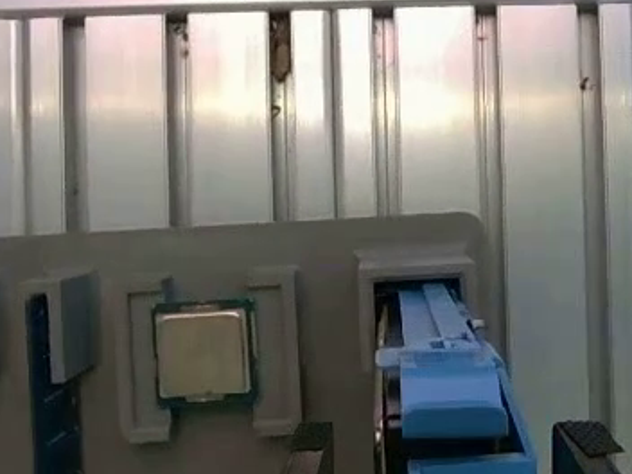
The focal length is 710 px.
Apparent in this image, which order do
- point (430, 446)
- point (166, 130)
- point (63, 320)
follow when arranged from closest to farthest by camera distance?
1. point (430, 446)
2. point (63, 320)
3. point (166, 130)

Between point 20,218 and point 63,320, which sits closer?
point 63,320

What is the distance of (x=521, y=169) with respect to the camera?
0.877 feet

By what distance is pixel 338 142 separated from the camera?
0.274 meters

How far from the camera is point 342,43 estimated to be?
0.270 metres

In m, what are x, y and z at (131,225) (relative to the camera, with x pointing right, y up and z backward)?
(-0.070, 0.005, -0.282)

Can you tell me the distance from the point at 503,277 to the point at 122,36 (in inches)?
6.85

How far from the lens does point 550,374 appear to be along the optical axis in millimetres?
271

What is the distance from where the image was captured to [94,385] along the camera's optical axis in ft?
0.919

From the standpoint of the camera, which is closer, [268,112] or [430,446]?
[430,446]

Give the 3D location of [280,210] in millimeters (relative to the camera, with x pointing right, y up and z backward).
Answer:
(-13, 10, -279)

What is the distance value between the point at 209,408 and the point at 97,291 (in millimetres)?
60

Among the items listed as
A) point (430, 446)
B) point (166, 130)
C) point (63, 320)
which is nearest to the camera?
point (430, 446)

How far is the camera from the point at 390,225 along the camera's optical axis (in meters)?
0.266

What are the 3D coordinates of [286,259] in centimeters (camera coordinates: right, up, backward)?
(-1.0, -0.8, -26.9)

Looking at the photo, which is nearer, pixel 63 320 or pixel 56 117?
pixel 63 320

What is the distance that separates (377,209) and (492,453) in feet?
0.527

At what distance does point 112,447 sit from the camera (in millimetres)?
281

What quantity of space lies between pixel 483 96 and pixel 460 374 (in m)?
0.168

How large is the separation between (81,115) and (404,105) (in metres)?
0.127

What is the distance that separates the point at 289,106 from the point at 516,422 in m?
0.182

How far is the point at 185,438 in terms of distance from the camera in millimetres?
278

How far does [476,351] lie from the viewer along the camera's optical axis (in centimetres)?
14.1
